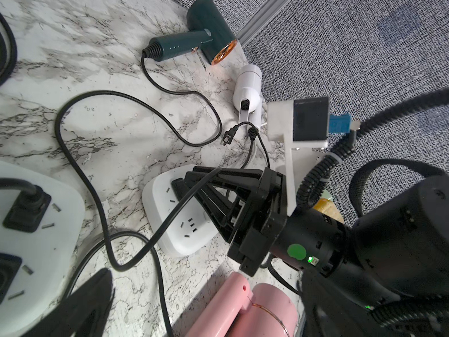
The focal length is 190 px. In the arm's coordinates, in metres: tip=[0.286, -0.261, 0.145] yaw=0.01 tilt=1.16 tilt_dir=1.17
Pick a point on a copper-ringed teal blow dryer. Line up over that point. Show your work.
Copper-ringed teal blow dryer: at (209, 36)
Where the gripper would land: (106, 282)
Gap right in the picture ≈ 0.086 m
Gap up in the picture ≈ 0.424 m
Picture right, in the arm's axes = (cos(yaw), sin(yaw)) = (cos(0.01), sin(0.01)) = (1.000, 0.010)
Picture up, in the arm's axes = (-sin(yaw), cos(yaw)) = (-0.010, 1.000)
Move = gap right * picture right + gap up * picture up = 0.086 * (1.000, 0.010) + 0.424 * (-0.010, 1.000) = (0.082, 0.425) m
Target = tip + move = (0.286, -0.261) + (0.082, 0.425) = (0.368, 0.164) m
Distance to move = sqrt(0.082^2 + 0.425^2) = 0.433 m
Lined up before moving (within 0.02 m)? 0.433 >= 0.02, so no
